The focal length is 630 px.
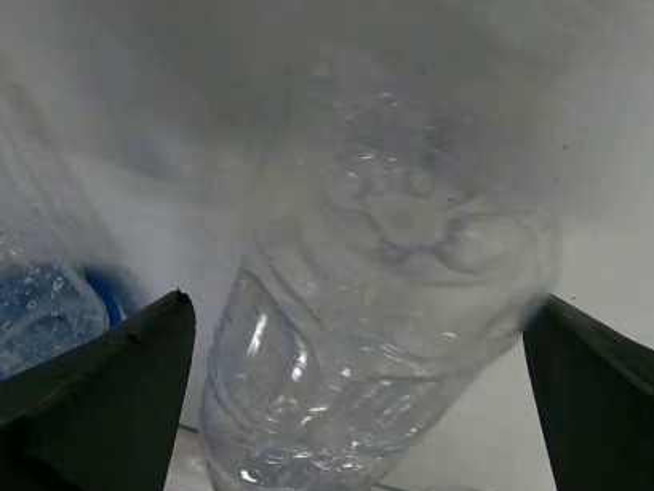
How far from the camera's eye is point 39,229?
205 millimetres

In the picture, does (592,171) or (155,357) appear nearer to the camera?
(155,357)

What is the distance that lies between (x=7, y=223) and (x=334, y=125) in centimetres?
11.8

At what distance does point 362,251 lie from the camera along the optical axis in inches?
7.27

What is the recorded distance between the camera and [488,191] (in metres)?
0.162

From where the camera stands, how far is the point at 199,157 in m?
0.168

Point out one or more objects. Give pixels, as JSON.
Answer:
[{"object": "clear bottle", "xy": [358, 363]}]

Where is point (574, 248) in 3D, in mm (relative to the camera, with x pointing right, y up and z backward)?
(71, -1, -175)

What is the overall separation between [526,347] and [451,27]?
74 millimetres

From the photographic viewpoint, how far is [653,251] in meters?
0.172

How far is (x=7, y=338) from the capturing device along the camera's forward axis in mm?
209

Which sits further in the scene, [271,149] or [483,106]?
[271,149]

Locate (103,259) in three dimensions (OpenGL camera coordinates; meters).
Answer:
(-0.074, -0.005, -0.215)

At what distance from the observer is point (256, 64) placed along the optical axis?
14.0 centimetres

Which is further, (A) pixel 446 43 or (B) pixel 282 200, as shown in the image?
(B) pixel 282 200

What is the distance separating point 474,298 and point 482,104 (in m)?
0.074

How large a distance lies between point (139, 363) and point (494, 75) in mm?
92

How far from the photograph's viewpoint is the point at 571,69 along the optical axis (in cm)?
12.9
